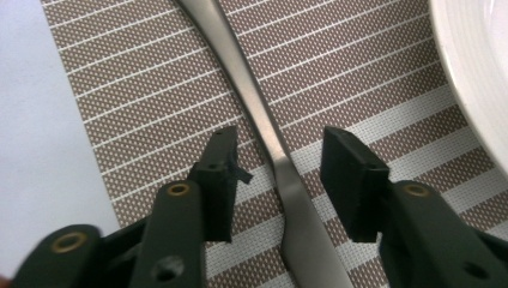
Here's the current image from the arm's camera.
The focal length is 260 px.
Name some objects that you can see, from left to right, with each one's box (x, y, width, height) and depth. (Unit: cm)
brown striped placemat: [42, 0, 466, 287], 12.2 cm
silver metal knife: [176, 0, 176, 288], 11.1 cm
white plate: [430, 0, 78, 178], 9.8 cm

